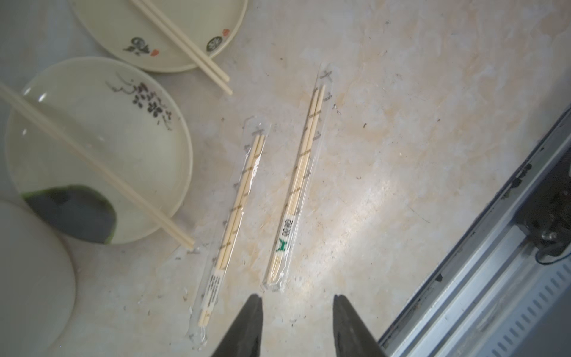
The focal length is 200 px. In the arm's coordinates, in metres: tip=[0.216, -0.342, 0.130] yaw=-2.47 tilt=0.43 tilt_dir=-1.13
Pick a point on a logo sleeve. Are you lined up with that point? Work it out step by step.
Logo sleeve: pixel (284, 236)
Spot straight below the gripper: (281, 235)
Gap right in the image ≈ 0.004 m
Gap up in the image ≈ 0.000 m
Image right, in the arm's axes = (cos(yaw), sin(yaw)) = (cos(-2.47), sin(-2.47)) = (-0.783, -0.622)
Image up, in the arm's axes = (-sin(yaw), cos(yaw)) = (0.622, -0.783)
Move = gap right × image right + gap up × image up = 0.004 × (-0.783, -0.622) + 0.000 × (0.622, -0.783) = (-0.003, -0.002) m
New position = tip + move = (0.216, -0.342) + (-0.003, -0.002) = (0.213, -0.344) m
Length of the move = √((-0.003)² + (-0.002)²) = 0.004 m
Lined up (within 0.02 m)? 0.004 < 0.02, so yes
